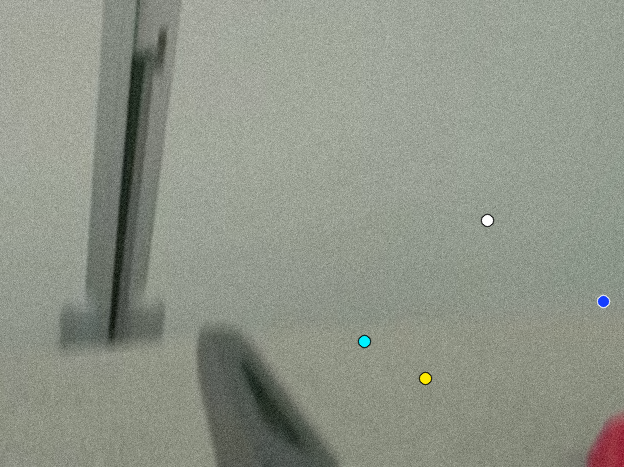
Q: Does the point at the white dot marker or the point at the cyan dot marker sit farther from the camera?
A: The point at the white dot marker
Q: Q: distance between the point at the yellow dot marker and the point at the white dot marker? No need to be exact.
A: 53 cm
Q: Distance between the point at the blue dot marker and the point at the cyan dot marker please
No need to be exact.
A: 69 cm
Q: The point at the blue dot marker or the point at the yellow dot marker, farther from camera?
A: The point at the blue dot marker
